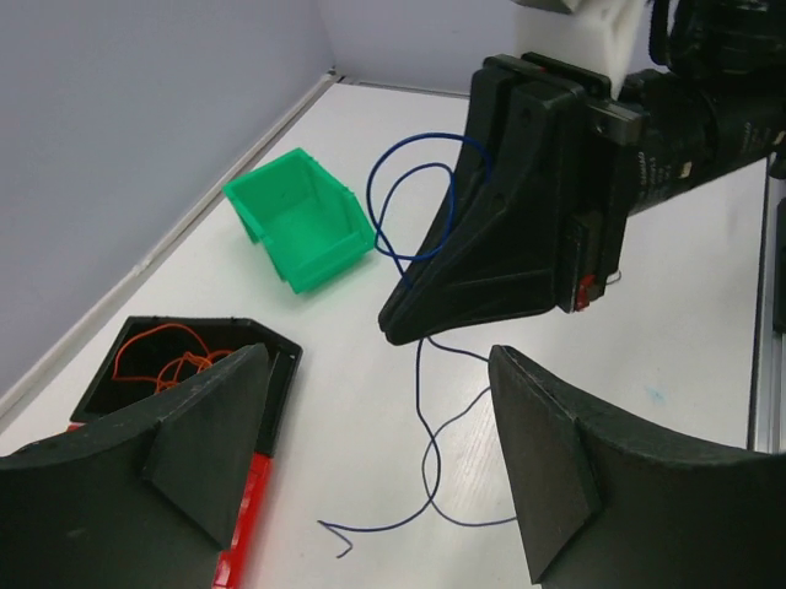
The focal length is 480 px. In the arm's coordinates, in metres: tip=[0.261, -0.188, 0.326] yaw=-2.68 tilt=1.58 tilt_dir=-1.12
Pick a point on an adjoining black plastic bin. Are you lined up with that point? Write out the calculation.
Adjoining black plastic bin: at (145, 356)
Going straight down, the gripper lands at: (448, 564)
Error right in the picture ~ -0.303 m
Error up in the picture ~ 0.199 m
Picture right, in the arm's axes = (cos(yaw), sin(yaw)) = (cos(-2.68), sin(-2.68)) = (-0.895, -0.445)
Picture up, in the arm's axes = (-sin(yaw), cos(yaw)) = (0.445, -0.895)
Move = error right * picture right + error up * picture up = -0.303 * (-0.895, -0.445) + 0.199 * (0.445, -0.895) = (0.360, -0.043) m
Target = tip + move = (0.261, -0.188) + (0.360, -0.043) = (0.621, -0.231) m
Length of the move = sqrt(0.360**2 + (-0.043)**2) = 0.363 m
Lined up (within 0.02 m)? 0.363 >= 0.02, so no
